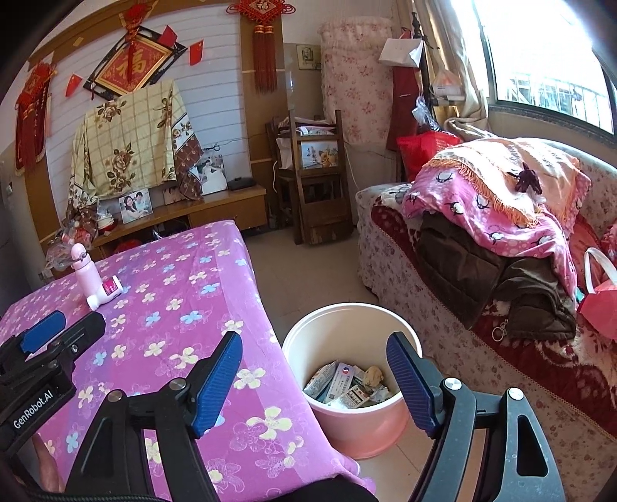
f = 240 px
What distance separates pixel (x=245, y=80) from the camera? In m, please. It's 1.313 metres away.
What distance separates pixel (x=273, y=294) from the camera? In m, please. It's 1.176 metres away.
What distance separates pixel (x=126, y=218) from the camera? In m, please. It's 1.278 metres away.
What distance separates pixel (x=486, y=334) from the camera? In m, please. It's 0.439 metres away.
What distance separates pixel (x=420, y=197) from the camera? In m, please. It's 0.556 metres away.
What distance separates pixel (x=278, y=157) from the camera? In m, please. It's 1.601 metres away.
